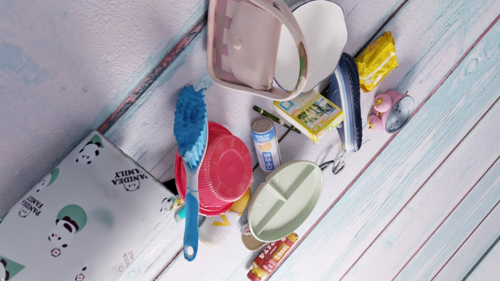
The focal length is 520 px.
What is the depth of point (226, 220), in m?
1.16
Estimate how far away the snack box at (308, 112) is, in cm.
114.1
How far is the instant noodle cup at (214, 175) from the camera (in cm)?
104.9
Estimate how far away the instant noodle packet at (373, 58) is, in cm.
128.8
